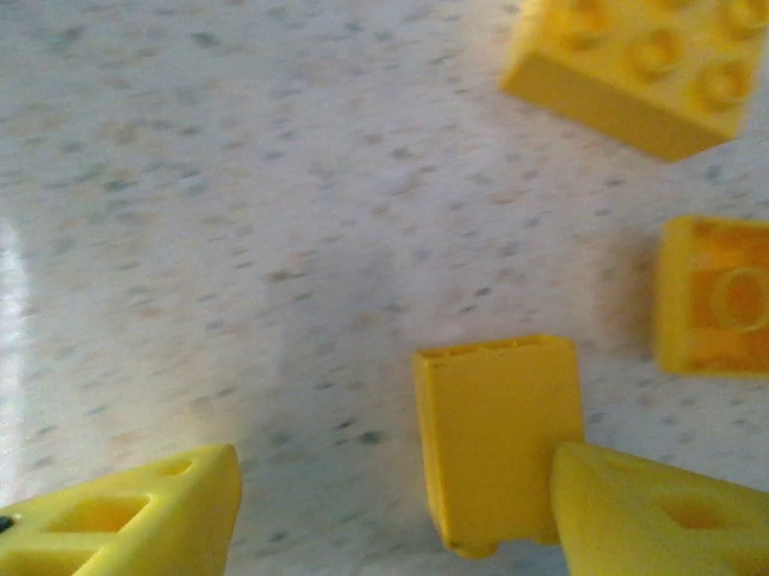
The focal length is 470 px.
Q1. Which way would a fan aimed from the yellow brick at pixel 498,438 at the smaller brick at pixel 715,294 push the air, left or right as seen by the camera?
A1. Right.

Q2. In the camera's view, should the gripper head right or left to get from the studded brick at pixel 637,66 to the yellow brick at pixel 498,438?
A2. Left.

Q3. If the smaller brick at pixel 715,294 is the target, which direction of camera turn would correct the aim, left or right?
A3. Right.

